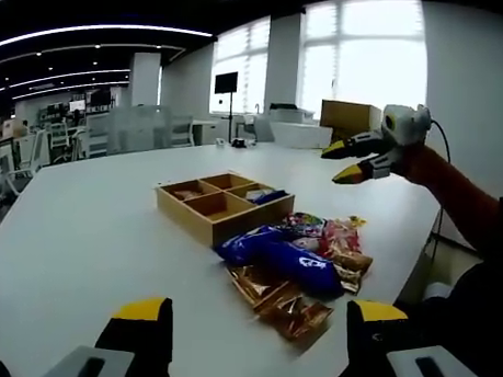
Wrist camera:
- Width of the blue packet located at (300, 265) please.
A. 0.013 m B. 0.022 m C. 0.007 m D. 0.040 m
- D
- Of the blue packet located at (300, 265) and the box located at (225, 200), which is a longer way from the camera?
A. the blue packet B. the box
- B
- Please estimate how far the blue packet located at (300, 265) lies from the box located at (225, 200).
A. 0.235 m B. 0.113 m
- A
